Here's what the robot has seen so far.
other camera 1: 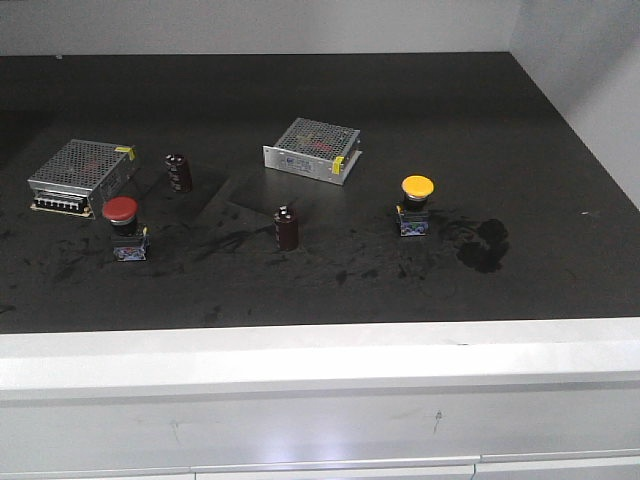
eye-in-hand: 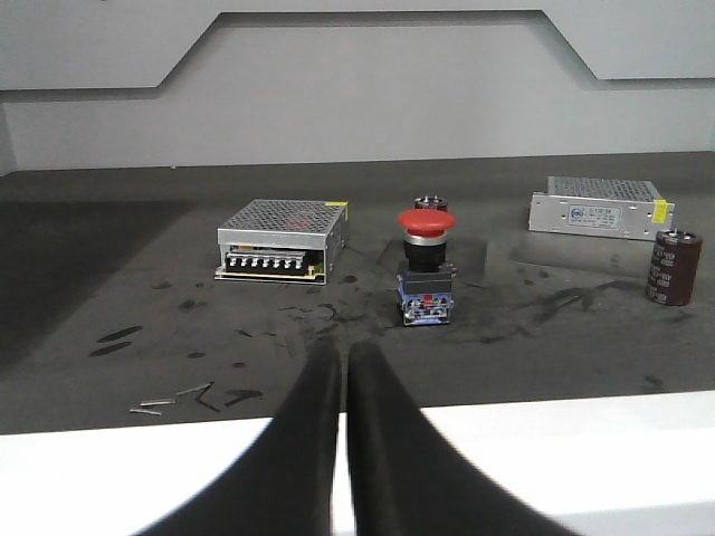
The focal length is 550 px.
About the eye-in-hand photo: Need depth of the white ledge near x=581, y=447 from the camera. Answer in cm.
24.1
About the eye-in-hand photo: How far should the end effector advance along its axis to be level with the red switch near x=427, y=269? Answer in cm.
24.5
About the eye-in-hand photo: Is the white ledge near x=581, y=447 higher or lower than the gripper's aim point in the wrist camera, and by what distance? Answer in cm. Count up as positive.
-9.8
